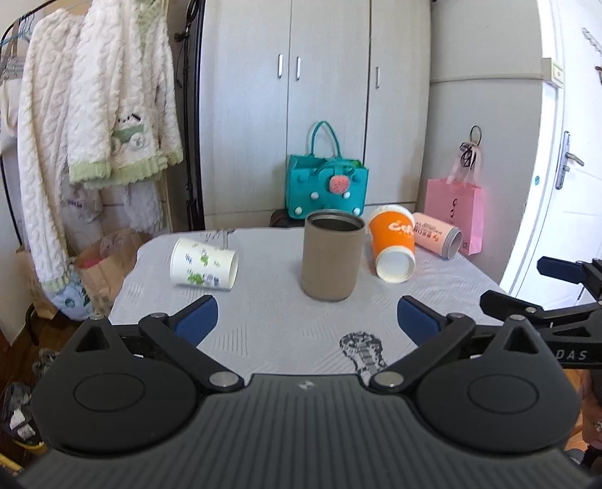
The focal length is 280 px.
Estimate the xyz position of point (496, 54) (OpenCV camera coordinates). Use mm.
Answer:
(725, -670, 700)

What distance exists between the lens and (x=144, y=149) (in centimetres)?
66.5

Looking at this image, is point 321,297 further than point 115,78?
No

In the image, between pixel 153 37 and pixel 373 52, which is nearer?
pixel 153 37

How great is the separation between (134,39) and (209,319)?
808mm

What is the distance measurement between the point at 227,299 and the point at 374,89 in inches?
42.52

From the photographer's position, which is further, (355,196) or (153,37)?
(355,196)

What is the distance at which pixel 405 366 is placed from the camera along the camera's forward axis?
0.061m

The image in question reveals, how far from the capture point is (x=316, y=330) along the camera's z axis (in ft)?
1.004

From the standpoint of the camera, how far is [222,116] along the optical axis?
954 millimetres

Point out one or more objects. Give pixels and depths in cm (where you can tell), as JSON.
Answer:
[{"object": "tan cup", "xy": [331, 256], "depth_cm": 32.4}, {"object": "grey wardrobe", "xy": [320, 94], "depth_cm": 101.8}, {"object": "pink paper bag", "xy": [457, 211], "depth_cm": 98.1}, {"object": "pink cup", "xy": [438, 235], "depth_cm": 46.8}, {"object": "orange cup", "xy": [391, 245], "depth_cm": 39.4}, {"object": "rack", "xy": [9, 197]}]

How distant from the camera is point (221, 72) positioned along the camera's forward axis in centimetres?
88.1

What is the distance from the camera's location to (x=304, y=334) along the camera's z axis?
299mm

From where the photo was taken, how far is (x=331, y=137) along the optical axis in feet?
3.579

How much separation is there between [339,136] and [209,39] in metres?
0.659

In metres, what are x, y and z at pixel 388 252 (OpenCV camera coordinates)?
(0.119, 0.027, 0.384)

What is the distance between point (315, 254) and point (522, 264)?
93.9cm

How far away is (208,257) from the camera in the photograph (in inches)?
13.42
